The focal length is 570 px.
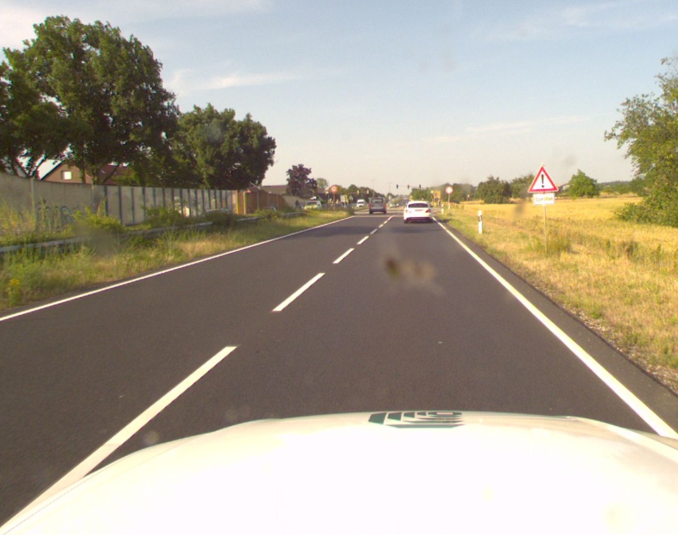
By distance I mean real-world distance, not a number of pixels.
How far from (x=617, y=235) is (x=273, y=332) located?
59.2 feet

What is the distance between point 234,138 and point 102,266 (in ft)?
223

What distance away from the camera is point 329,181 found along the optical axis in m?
49.0

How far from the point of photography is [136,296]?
10.1 metres

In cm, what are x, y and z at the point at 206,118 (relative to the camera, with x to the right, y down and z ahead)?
(-1689, -1953, 7559)

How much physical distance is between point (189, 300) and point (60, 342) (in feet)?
9.20

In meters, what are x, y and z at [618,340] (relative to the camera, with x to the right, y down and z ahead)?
(3.03, 0.77, 5.94)

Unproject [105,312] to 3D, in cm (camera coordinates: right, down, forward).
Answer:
(-322, 58, 870)

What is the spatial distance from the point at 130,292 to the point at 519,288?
22.0 feet

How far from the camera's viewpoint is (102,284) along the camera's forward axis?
38.2ft

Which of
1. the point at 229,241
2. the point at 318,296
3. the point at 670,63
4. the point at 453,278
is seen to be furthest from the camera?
the point at 670,63

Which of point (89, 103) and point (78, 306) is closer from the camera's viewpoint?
point (78, 306)

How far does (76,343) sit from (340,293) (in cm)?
391

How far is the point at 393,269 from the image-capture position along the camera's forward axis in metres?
12.4

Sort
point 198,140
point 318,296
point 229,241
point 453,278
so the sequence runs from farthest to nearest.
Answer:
point 198,140, point 229,241, point 453,278, point 318,296

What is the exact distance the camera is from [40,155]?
127 ft

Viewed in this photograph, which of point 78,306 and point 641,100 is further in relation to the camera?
point 641,100

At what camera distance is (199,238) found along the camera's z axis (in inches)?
826

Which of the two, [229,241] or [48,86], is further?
[48,86]

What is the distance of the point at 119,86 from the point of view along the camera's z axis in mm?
45136

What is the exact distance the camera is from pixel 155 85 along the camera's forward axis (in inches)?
1939

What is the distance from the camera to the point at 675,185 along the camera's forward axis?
25.0 metres

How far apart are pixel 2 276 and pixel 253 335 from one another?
6.57 metres
